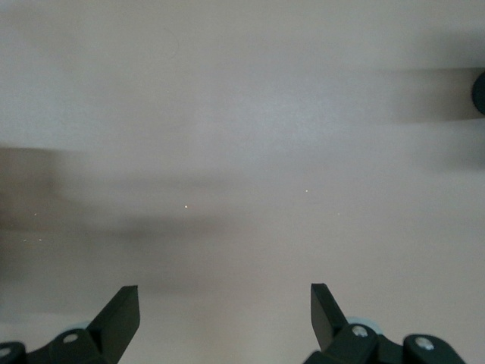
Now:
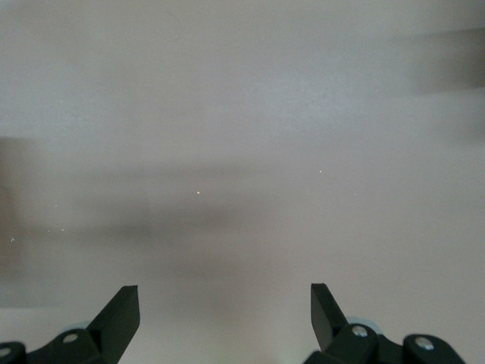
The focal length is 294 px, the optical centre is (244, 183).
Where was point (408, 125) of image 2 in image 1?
[389, 151]
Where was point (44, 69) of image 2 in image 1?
[34, 74]
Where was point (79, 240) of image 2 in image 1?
[57, 250]
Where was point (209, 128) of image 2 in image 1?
[200, 143]
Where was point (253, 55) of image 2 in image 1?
[247, 76]
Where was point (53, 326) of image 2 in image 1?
hidden
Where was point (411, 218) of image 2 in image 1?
[390, 238]
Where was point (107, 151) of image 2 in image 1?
[95, 160]
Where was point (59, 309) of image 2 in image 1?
[29, 323]
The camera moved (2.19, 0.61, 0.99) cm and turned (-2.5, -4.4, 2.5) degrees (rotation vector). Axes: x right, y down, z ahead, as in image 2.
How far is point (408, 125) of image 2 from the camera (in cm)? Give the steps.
In image 1: (389, 151)
Lens distortion: small
Corrected for the turn = (389, 151) rotated by (2.5, 4.4, -2.5) degrees = (417, 129)
Parallax in x = 417 − 408 = 9 px, too small to triangulate
Estimated depth ≈ 54.2 cm
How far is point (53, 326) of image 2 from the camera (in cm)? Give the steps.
In image 1: hidden, so can't triangulate
Estimated depth ≈ 69.0 cm
